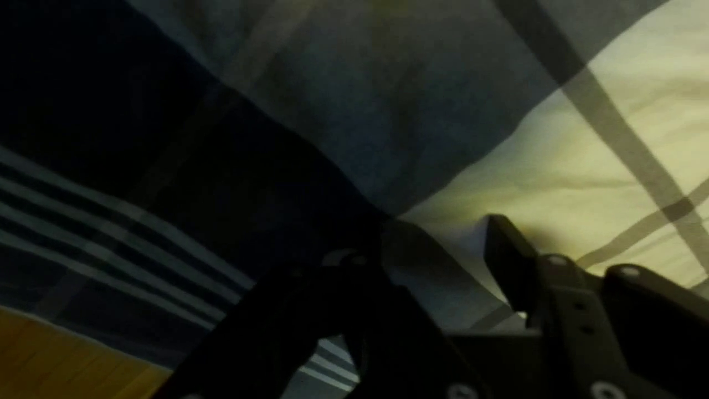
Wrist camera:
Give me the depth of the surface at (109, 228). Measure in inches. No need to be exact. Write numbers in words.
six inches
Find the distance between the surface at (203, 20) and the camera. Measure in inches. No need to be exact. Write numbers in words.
five inches
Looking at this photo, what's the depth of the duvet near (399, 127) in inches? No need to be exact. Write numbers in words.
six inches
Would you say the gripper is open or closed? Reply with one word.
Open
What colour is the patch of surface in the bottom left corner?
Orange-brown
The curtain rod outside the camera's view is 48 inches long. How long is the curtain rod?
48 inches
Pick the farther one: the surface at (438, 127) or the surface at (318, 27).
the surface at (438, 127)
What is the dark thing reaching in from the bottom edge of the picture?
A robot gripper
